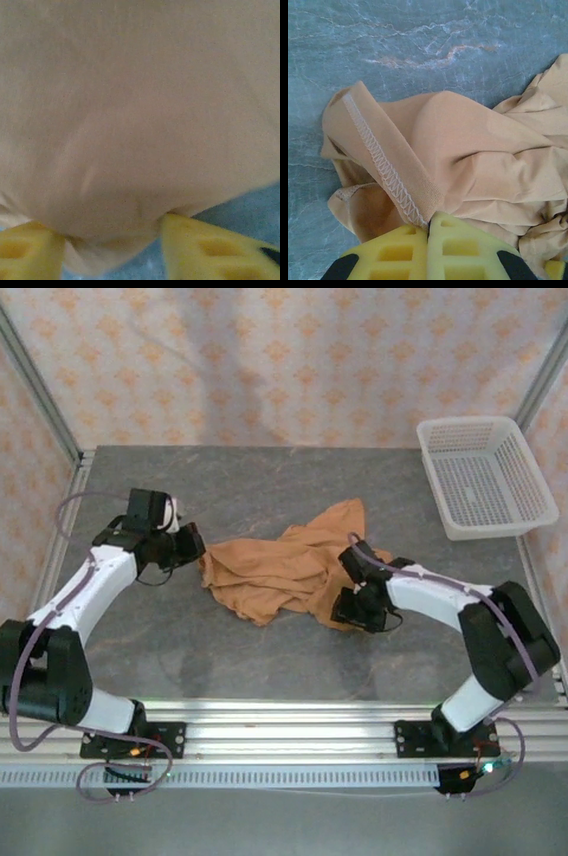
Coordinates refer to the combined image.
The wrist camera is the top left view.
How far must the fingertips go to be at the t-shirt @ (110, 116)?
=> I'd put it at 4.6 cm.
